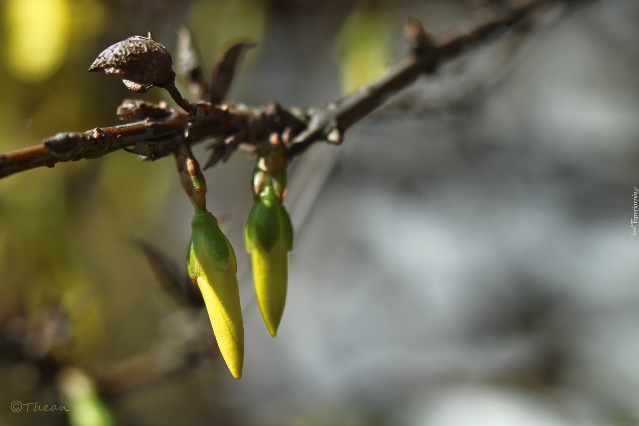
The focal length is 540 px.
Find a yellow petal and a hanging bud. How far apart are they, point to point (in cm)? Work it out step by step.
Yellow petal: at (224, 312), depth ≈ 6.1 cm
Hanging bud: at (213, 264), depth ≈ 6.1 cm
Difference across the image ≈ 0.6 cm
Depth difference = 6.1 - 6.1 = 0.0 cm
Distance = sqrt(difference across the image^2 + depth difference^2) = sqrt(0.6^2 + 0.0^2) = 0.6 cm
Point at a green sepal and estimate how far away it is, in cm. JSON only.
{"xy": [208, 244], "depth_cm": 6.1}
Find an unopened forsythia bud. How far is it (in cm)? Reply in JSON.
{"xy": [270, 240], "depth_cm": 6.5}
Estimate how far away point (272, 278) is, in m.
0.07
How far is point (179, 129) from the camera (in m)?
0.06
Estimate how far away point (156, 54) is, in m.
0.06
